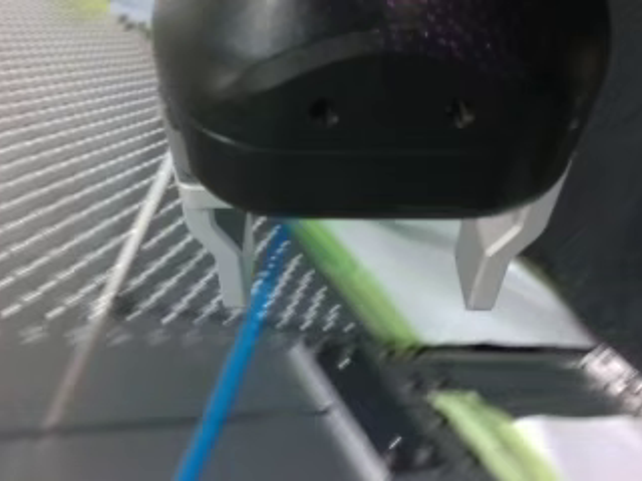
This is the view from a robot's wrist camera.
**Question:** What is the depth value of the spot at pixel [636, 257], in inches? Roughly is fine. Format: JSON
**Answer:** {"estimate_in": 27}

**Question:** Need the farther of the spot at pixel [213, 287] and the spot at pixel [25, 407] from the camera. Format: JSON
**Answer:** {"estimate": "spot at pixel [213, 287]"}

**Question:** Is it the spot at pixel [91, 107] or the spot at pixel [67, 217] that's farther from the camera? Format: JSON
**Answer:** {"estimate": "spot at pixel [91, 107]"}

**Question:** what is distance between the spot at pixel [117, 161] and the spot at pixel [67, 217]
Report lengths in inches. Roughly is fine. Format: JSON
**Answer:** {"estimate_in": 4}

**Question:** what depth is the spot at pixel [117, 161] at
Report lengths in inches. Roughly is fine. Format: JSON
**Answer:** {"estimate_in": 18}

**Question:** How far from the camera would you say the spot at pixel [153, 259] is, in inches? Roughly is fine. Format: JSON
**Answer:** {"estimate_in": 15}

